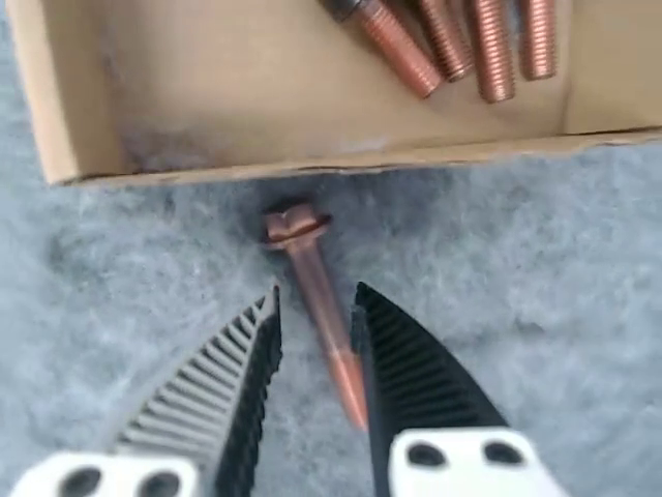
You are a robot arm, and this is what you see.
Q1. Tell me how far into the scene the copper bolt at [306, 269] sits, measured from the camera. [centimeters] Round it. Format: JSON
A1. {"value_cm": 13}

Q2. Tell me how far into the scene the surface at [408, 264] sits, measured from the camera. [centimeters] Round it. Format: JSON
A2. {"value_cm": 14}

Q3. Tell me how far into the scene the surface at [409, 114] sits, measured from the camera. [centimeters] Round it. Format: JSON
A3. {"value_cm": 13}

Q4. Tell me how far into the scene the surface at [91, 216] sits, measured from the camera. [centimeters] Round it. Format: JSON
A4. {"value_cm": 12}

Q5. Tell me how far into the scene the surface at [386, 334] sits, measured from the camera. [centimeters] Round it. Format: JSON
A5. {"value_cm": 11}

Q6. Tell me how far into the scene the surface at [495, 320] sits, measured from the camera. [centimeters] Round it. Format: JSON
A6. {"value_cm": 15}

